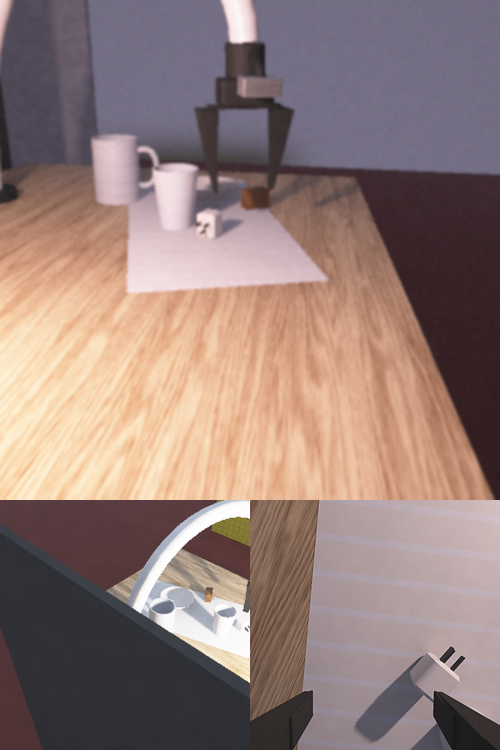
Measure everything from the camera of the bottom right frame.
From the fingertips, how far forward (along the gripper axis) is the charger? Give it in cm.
2.8
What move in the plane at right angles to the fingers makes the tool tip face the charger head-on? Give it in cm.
right: 5.0, up: 1.1
